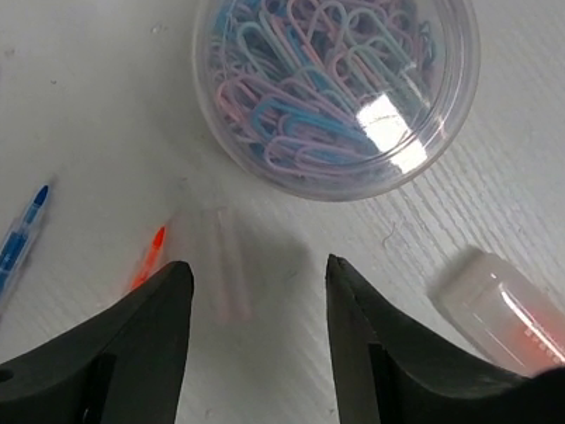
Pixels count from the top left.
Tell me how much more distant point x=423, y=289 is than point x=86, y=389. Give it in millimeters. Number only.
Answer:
98
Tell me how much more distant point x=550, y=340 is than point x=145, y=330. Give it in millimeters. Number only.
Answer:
60
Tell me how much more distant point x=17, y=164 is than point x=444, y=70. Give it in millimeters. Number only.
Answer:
46
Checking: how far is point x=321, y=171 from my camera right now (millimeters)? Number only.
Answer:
118
